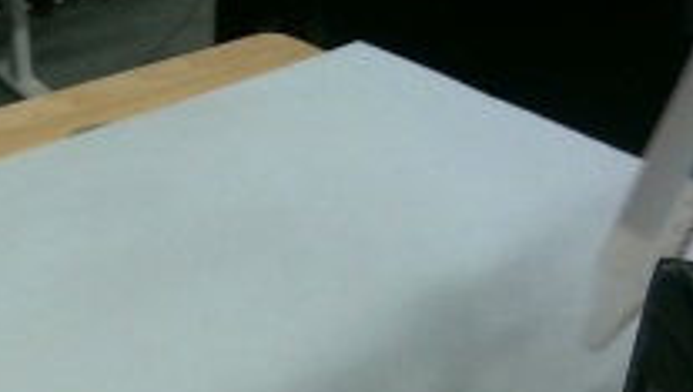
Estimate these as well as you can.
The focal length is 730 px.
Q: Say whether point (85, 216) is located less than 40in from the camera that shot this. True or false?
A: true
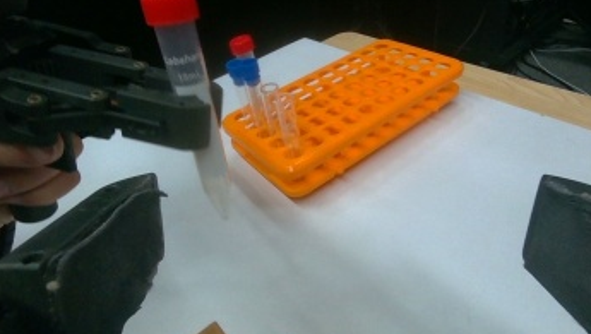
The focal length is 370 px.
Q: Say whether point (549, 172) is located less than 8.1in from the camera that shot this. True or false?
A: false
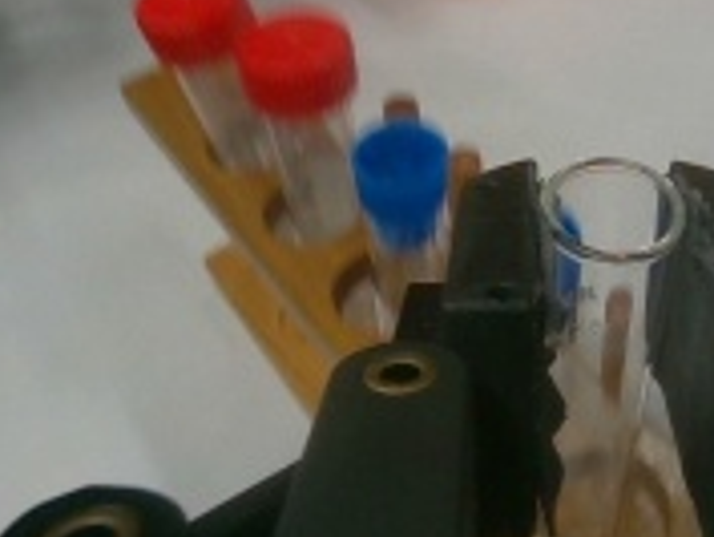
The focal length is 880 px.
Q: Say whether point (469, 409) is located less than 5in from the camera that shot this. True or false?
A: true
